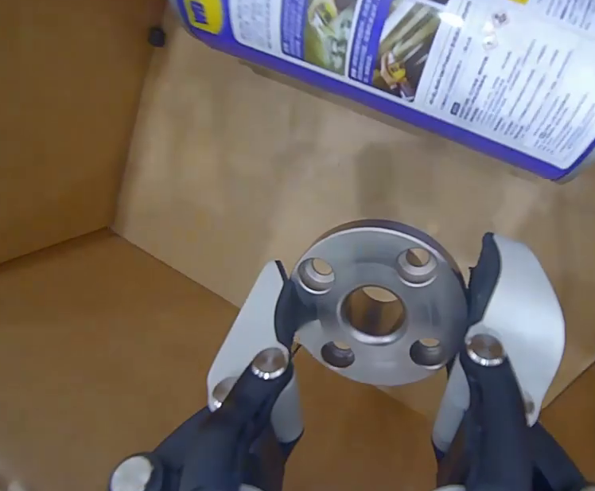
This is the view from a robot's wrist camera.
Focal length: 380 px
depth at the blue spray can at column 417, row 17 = 0.109m
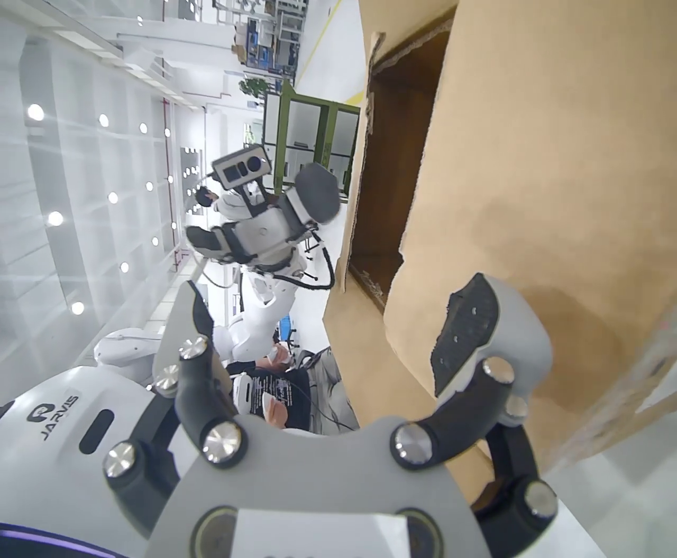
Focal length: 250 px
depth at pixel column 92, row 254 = 5.497m
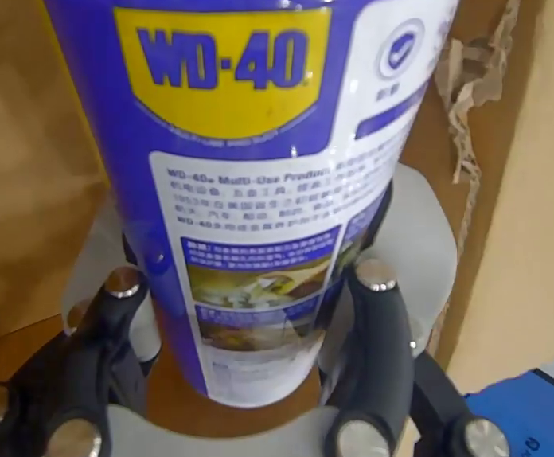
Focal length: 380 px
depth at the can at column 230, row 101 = 0.051m
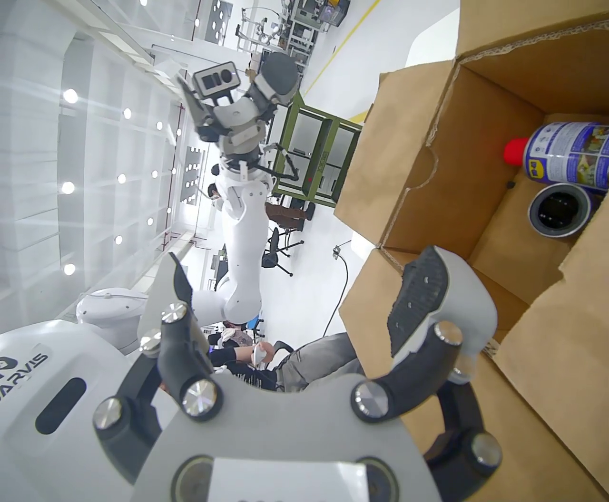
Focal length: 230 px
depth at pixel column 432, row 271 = 0.083m
